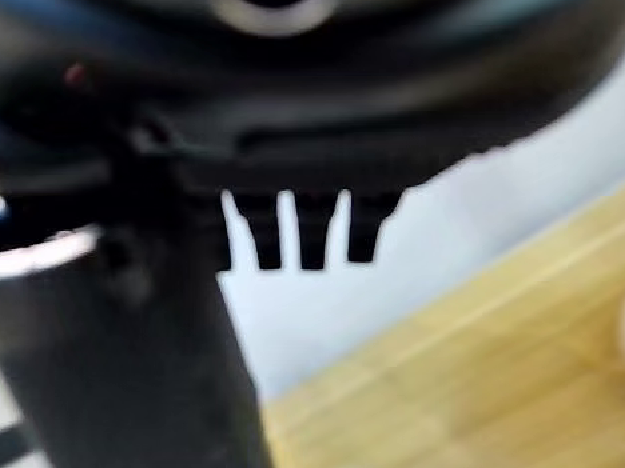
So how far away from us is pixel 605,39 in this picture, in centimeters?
approx. 4.9 cm

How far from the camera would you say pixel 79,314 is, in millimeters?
approx. 47 mm

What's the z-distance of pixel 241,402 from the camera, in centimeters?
approx. 6.5 cm

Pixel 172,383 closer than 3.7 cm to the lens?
no

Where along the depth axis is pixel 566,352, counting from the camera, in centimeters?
approx. 19.7 cm

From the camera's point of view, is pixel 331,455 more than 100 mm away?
yes

